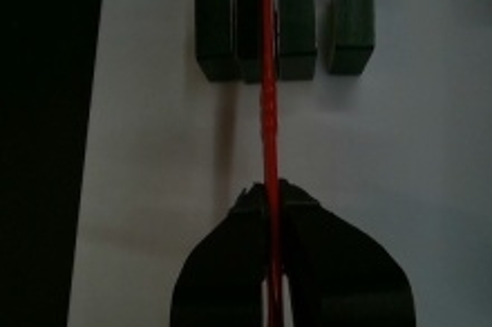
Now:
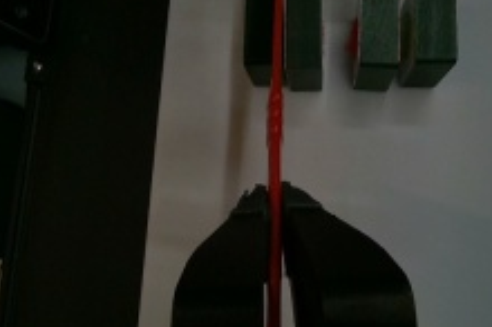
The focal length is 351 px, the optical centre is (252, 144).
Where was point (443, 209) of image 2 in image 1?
[369, 192]
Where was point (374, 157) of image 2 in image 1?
[304, 144]
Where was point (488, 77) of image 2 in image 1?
[411, 65]
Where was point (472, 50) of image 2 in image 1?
[397, 39]
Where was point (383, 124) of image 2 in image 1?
[313, 111]
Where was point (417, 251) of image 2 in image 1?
hidden
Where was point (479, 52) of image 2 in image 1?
[403, 41]
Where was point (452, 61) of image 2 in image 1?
[370, 48]
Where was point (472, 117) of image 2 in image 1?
[396, 103]
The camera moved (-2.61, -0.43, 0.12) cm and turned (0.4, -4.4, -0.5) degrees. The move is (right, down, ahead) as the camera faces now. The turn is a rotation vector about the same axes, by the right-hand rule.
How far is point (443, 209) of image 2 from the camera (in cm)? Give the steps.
Same point in image 1: (369, 192)
Lens distortion: small, but non-square pixels can throw off triangulation
Estimated depth ≈ 20.5 cm
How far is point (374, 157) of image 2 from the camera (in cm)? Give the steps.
Same point in image 1: (304, 144)
Lens distortion: small
Corrected for the turn = (304, 144) rotated by (-0.4, 4.4, 0.5) degrees = (332, 147)
Disparity in x = 332 - 374 = -42 px
Pixels from centre = 332 - 252 = 80 px
Depth = (focal length × move right - pixels from centre × move ahead) / disparity = (351 × (-2.61) - 80 × 0.12) / (-42) = (-916.11 - 9.6) / (-42) = -925.71 / (-42) = 22.0 cm
